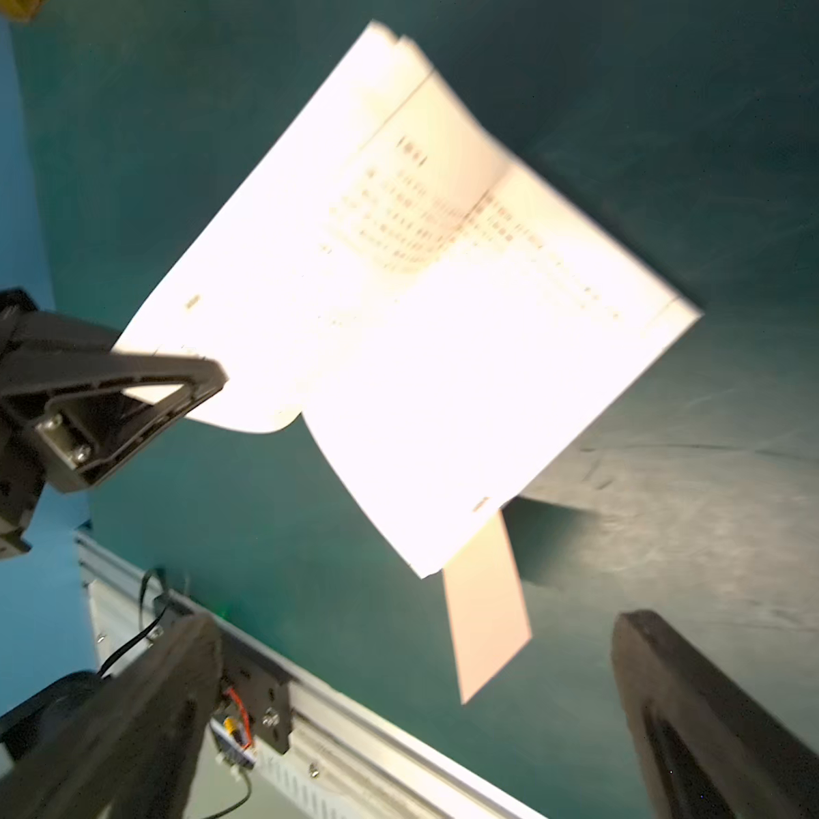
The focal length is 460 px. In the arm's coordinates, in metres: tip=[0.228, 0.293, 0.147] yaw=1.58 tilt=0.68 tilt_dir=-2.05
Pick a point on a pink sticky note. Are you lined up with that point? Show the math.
Pink sticky note: at (480, 575)
Where the gripper would land, going straight down: (582, 475)
Error right in the picture ≈ -0.045 m
Error up in the picture ≈ -0.057 m
Picture right, in the arm's axes = (cos(yaw), sin(yaw)) = (cos(1.58), sin(1.58)) = (-0.009, 1.000)
Picture up, in the arm's axes = (-sin(yaw), cos(yaw)) = (-1.000, -0.009)
Move = error right · picture right + error up · picture up = -0.045 · (-0.009, 1.000) + (-0.057) · (-1.000, -0.009) = (0.057, -0.044) m
Goal = tip + move = (0.228, 0.293) + (0.057, -0.044) = (0.285, 0.249) m
Length of the move = √(0.057² + (-0.044)²) = 0.072 m
Lined up (within 0.02 m)? 0.072 ≥ 0.02, so no
